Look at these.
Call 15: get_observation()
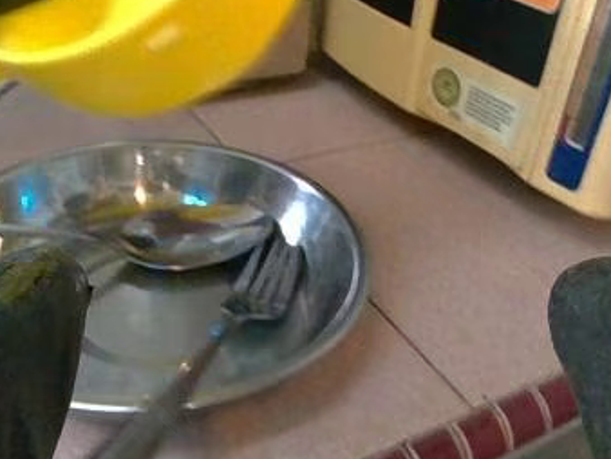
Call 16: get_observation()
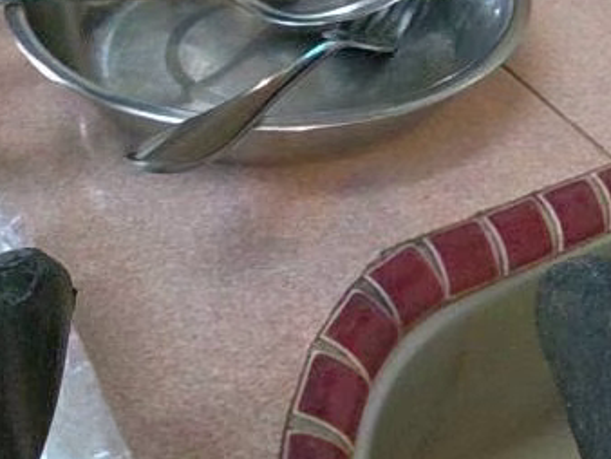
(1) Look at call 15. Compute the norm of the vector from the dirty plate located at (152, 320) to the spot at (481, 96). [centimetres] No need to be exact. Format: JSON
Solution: {"value_cm": 19}
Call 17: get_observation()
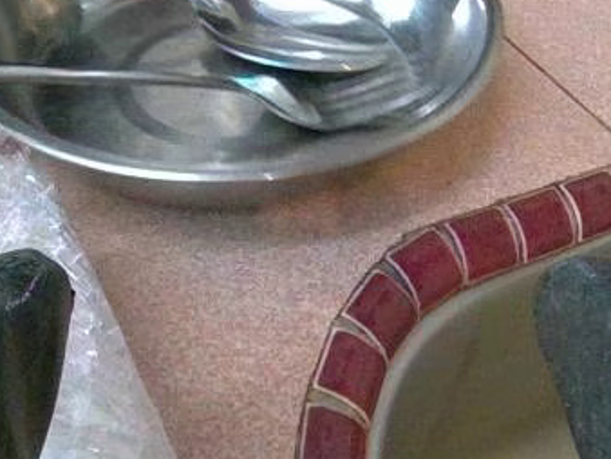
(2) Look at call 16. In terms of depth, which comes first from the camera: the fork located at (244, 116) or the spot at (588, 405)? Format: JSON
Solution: {"value": "spot at (588, 405)"}
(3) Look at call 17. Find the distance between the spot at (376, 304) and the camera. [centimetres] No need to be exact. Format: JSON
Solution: {"value_cm": 19}
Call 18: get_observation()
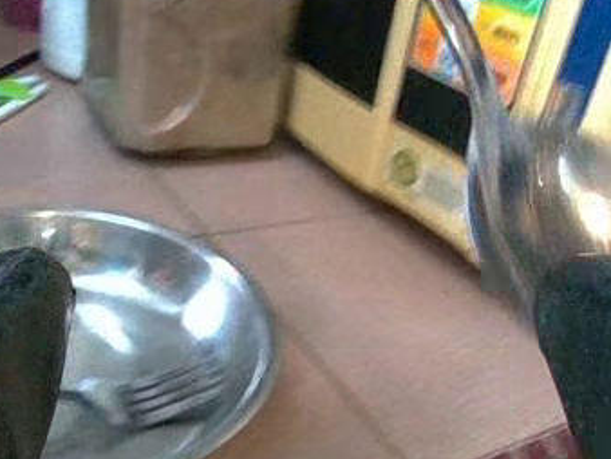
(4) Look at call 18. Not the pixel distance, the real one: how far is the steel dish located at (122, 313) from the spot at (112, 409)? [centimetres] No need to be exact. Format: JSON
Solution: {"value_cm": 5}
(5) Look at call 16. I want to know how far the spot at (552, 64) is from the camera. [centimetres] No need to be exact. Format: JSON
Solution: {"value_cm": 26}
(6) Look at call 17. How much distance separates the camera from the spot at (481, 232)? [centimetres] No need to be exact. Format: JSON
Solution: {"value_cm": 20}
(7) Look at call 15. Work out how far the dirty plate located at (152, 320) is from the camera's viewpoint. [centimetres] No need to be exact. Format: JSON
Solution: {"value_cm": 28}
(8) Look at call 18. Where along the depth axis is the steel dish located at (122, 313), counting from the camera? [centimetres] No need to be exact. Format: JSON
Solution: {"value_cm": 30}
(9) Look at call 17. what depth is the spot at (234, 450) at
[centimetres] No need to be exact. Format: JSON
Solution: {"value_cm": 16}
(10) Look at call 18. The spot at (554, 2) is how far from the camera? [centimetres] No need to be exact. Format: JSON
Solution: {"value_cm": 31}
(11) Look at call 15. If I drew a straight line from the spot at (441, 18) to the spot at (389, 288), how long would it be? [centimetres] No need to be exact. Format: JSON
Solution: {"value_cm": 14}
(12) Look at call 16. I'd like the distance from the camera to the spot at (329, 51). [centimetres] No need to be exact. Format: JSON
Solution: {"value_cm": 23}
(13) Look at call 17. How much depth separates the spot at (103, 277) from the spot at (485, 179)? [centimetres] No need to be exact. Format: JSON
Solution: {"value_cm": 3}
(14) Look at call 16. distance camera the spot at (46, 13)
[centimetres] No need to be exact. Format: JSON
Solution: {"value_cm": 23}
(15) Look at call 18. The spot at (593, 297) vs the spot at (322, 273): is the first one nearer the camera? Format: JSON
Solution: {"value": true}
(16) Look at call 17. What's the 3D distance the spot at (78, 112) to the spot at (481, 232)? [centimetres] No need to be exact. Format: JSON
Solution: {"value_cm": 13}
